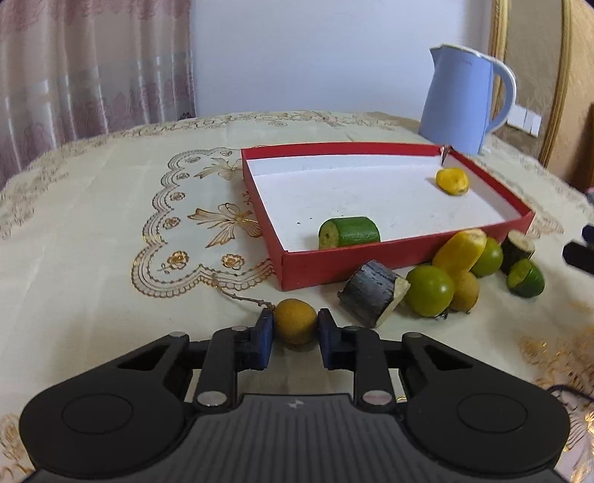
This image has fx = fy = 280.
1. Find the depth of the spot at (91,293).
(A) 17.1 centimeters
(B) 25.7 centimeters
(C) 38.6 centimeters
(A)
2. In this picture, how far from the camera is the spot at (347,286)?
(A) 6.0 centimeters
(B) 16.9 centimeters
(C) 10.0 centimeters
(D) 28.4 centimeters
(B)
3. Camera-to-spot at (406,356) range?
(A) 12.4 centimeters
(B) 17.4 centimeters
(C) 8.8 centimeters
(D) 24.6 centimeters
(C)
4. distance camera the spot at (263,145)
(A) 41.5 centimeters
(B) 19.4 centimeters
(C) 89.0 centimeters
(A)
